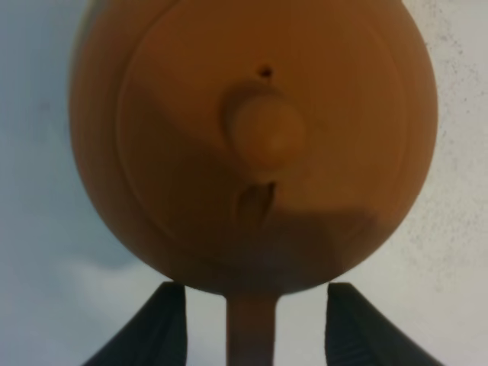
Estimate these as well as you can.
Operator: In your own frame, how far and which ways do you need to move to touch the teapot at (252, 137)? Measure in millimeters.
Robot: 3 millimetres left, 50 millimetres up and 17 millimetres back.
